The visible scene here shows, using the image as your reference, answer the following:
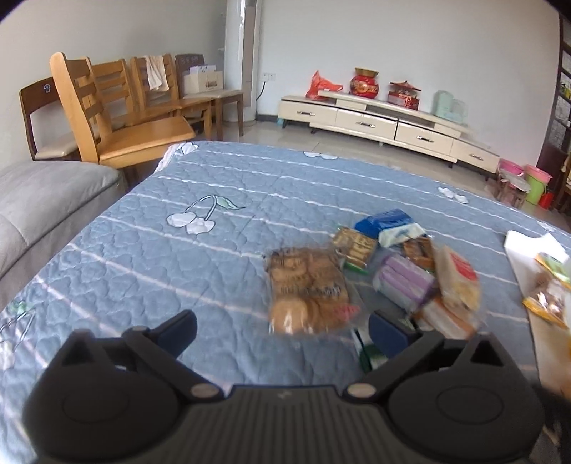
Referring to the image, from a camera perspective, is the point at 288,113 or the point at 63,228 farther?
the point at 288,113

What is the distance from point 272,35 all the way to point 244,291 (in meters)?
2.763

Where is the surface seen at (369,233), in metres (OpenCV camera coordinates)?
(0.095, -0.019, 0.287)

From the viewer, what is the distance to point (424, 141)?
2036mm

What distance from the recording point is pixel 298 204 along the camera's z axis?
0.340 meters

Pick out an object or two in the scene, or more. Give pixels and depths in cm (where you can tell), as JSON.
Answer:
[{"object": "purple pack", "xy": [405, 280], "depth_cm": 21.3}, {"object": "grey sofa", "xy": [39, 203]}]

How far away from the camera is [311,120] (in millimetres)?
2288

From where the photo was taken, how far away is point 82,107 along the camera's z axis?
0.551 metres

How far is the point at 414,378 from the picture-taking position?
6.0 cm

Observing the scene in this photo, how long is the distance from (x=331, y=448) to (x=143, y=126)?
120.9 cm

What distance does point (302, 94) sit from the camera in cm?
233.5

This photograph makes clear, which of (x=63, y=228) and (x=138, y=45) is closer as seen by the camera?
(x=63, y=228)

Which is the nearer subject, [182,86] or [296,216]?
[296,216]

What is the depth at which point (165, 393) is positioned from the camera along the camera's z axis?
0.055 metres

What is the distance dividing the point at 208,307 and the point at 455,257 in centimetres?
22.6

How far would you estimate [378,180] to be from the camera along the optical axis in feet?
1.401

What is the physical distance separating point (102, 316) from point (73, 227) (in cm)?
45.5

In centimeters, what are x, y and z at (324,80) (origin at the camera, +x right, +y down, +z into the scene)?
(38.2, -162.2, 216.4)
